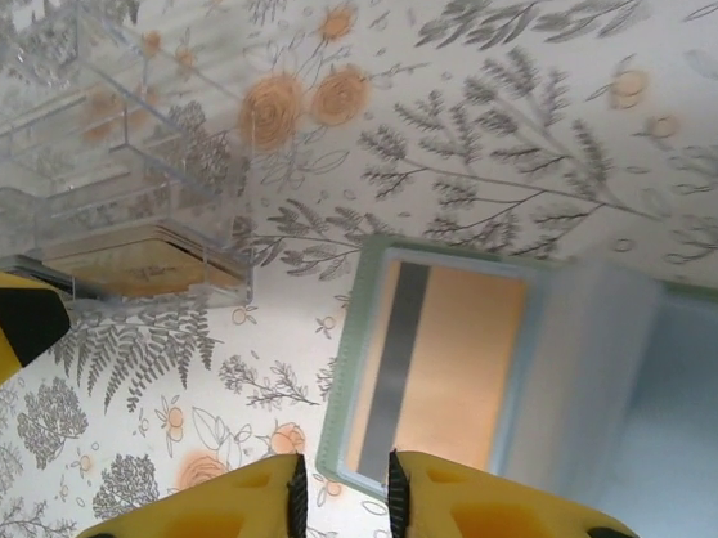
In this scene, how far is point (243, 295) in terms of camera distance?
0.247m

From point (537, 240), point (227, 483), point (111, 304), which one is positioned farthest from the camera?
point (111, 304)

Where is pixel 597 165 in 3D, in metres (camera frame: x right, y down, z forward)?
(0.084, -0.037, 0.181)

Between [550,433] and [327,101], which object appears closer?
[550,433]

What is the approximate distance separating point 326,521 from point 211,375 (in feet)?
0.299

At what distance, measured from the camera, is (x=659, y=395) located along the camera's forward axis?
159 millimetres

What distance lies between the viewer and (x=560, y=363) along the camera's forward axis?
0.174m

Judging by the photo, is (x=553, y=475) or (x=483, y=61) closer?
(x=553, y=475)

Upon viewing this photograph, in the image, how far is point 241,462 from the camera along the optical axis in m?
0.235

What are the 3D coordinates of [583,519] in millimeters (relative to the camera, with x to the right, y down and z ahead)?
(29, 33, 65)

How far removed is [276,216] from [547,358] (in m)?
0.139

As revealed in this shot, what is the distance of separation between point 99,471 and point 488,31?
0.304 metres

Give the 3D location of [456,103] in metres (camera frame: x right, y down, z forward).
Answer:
(0.040, -0.068, 0.209)

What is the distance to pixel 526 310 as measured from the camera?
0.182m

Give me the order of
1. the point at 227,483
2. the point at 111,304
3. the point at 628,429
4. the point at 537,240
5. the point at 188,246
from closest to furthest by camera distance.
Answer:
the point at 227,483 → the point at 628,429 → the point at 537,240 → the point at 188,246 → the point at 111,304

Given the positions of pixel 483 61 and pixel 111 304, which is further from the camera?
pixel 111 304

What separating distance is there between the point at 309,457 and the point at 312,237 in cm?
9.9

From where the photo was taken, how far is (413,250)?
8.23 inches

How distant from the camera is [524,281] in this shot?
0.603 ft

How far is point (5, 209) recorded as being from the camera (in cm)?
36.7

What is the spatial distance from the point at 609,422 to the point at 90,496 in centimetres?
27.9

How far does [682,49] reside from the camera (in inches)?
6.84

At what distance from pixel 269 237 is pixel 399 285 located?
0.074 metres
